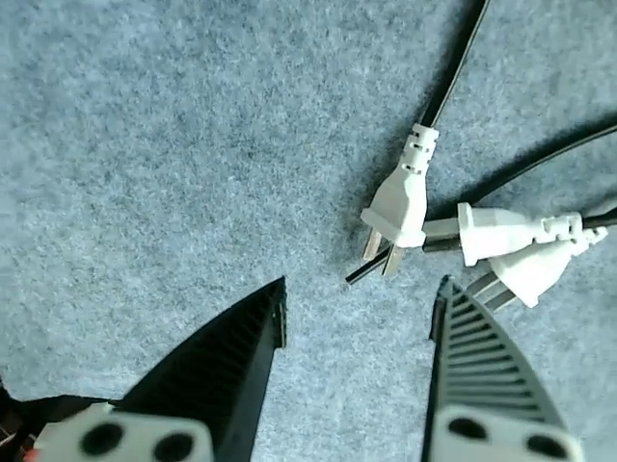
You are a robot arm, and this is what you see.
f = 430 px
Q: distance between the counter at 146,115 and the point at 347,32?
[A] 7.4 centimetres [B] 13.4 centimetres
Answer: [A] 7.4 centimetres
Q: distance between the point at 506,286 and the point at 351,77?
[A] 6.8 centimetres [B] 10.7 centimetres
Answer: [B] 10.7 centimetres
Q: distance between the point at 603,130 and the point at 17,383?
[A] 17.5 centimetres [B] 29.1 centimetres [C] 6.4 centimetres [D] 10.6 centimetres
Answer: [B] 29.1 centimetres
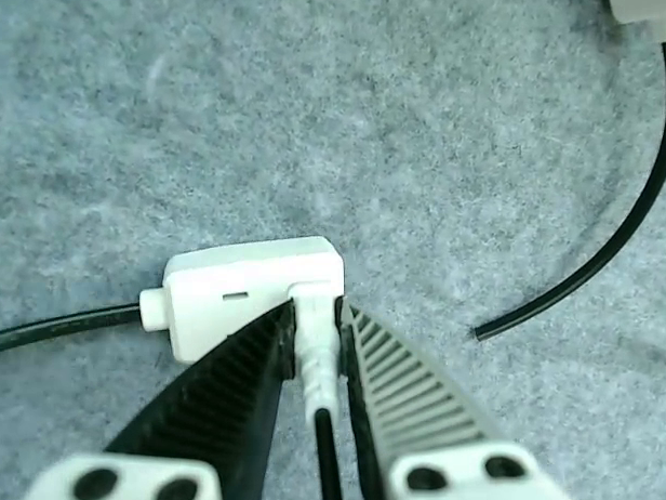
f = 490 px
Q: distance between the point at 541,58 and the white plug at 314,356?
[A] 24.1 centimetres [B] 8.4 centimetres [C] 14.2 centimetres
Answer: [C] 14.2 centimetres
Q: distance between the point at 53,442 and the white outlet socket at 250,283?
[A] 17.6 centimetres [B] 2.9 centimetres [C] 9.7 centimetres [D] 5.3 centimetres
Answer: [C] 9.7 centimetres
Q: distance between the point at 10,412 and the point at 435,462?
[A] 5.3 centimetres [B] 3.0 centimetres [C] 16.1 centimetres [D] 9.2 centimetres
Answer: [C] 16.1 centimetres
